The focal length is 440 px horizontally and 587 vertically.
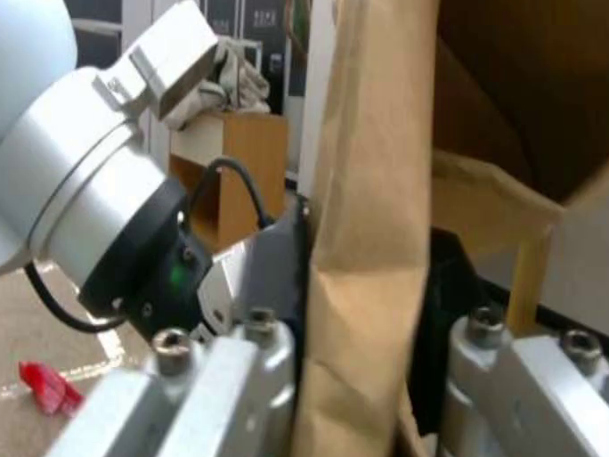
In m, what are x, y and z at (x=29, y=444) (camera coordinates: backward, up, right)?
(-0.836, -0.317, -0.535)

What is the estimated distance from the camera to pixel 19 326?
1195 millimetres

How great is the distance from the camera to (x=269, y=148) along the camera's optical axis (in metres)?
1.640

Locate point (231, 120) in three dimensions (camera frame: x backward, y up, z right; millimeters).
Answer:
(-1526, 286, -253)

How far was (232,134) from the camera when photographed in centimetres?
153.5

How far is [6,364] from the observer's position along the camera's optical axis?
1.043 m

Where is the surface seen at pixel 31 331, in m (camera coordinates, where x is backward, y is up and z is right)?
(-1.182, -0.213, -0.749)

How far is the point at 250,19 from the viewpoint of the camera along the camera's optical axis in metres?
3.405

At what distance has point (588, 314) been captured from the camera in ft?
4.695

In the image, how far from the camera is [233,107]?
1.613m

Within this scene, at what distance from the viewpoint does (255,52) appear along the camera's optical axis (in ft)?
9.863

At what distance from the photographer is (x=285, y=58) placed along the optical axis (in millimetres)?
3092
